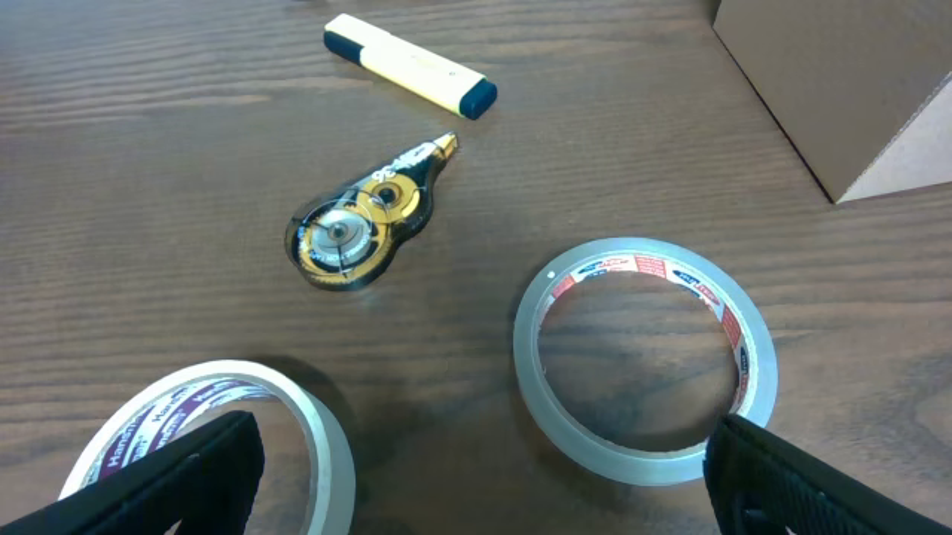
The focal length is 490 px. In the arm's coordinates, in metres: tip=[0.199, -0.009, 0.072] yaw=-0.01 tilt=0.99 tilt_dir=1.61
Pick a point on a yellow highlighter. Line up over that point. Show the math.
Yellow highlighter: at (438, 79)
Going straight down, the gripper lands at: (494, 488)
Error right in the image ~ -0.029 m
Error up in the image ~ 0.199 m
Image right, in the arm's axes = (cos(yaw), sin(yaw)) = (cos(-0.01), sin(-0.01)) = (1.000, -0.010)
Image up, in the arm's axes = (-sin(yaw), cos(yaw)) = (0.010, 1.000)
Move = error right * image right + error up * image up = -0.029 * (1.000, -0.010) + 0.199 * (0.010, 1.000) = (-0.027, 0.199) m
Target = tip + move = (0.199, -0.009) + (-0.027, 0.199) = (0.172, 0.190) m
Distance to move = sqrt((-0.027)**2 + 0.199**2) = 0.201 m
Lined up before the move (within 0.02 m)? 0.201 >= 0.02, so no
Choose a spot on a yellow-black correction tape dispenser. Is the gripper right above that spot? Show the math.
Yellow-black correction tape dispenser: at (348, 229)
Going straight down, the gripper lands at: (494, 488)
Error right in the image ~ -0.064 m
Error up in the image ~ 0.104 m
Image right, in the arm's axes = (cos(yaw), sin(yaw)) = (cos(-0.01), sin(-0.01)) = (1.000, -0.010)
Image up, in the arm's axes = (-sin(yaw), cos(yaw)) = (0.010, 1.000)
Move = error right * image right + error up * image up = -0.064 * (1.000, -0.010) + 0.104 * (0.010, 1.000) = (-0.063, 0.105) m
Target = tip + move = (0.199, -0.009) + (-0.063, 0.105) = (0.136, 0.096) m
Distance to move = sqrt((-0.063)**2 + 0.105**2) = 0.122 m
Lined up (within 0.02 m)? 0.122 >= 0.02, so no
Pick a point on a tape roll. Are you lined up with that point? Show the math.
Tape roll: at (640, 254)
Going straight down, the gripper lands at: (494, 488)
Error right in the image ~ 0.061 m
Error up in the image ~ 0.088 m
Image right, in the arm's axes = (cos(yaw), sin(yaw)) = (cos(-0.01), sin(-0.01)) = (1.000, -0.010)
Image up, in the arm's axes = (-sin(yaw), cos(yaw)) = (0.010, 1.000)
Move = error right * image right + error up * image up = 0.061 * (1.000, -0.010) + 0.088 * (0.010, 1.000) = (0.062, 0.087) m
Target = tip + move = (0.199, -0.009) + (0.062, 0.087) = (0.261, 0.078) m
Distance to move = sqrt(0.062**2 + 0.087**2) = 0.107 m
Lined up (within 0.02 m)? 0.107 >= 0.02, so no
